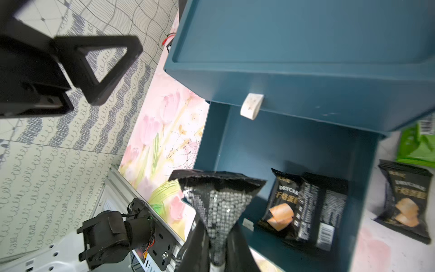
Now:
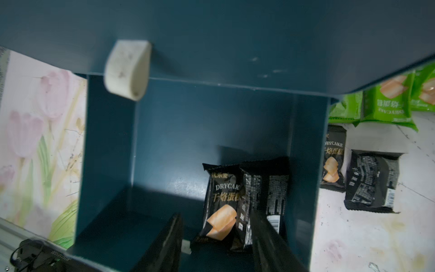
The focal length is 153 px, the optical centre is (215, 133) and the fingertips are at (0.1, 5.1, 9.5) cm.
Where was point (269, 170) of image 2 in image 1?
[326, 184]
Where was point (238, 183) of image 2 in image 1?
[298, 190]
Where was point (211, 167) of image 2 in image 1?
[277, 171]
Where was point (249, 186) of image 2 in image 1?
[307, 192]
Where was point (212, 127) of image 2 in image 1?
[280, 144]
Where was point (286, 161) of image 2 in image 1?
[345, 183]
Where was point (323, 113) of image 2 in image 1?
[375, 146]
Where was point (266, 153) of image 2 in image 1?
[326, 173]
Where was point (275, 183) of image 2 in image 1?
[331, 197]
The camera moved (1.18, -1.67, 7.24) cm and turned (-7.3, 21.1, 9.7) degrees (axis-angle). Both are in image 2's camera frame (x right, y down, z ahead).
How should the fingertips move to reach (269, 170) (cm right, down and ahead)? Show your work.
Same point in image 1: (326, 184)
Lens distortion: small, but non-square pixels can throw off triangulation
Estimated depth ≈ 13.5 cm
Right of the camera ≈ 4.8 cm
Down from the camera ≈ 3.0 cm
From the fingertips = (right, down, depth) - fingertips = (4.8, 3.0, 13.5) - (0.1, 5.1, 9.5) = (4.7, -2.1, 4.0) cm
Between the fingers? no
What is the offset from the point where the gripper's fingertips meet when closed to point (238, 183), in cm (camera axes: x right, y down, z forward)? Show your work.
Same point in image 1: (298, 190)
Lens distortion: small
With the camera's turn undone = (298, 190) rotated by (7.3, -21.1, -9.7) degrees = (239, 155)
Parallax in y = 155 - 183 = -28 px
Pixels from centre = 155 - 133 = 22 px
Depth = (focal length × move down - pixels from centre × move ahead) / parallax = (153 × (-1.67) - 22 × 7.24) / (-28) = (-255.51 - 159.28) / (-28) = -414.79 / (-28) = 14.8 cm
Right of the camera ≈ 2.3 cm
Down from the camera ≈ 4.5 cm
From the fingertips = (right, down, depth) - fingertips = (2.3, 4.5, 14.8) - (0.1, 5.1, 9.5) = (2.2, -0.6, 5.3) cm
Between the fingers? no
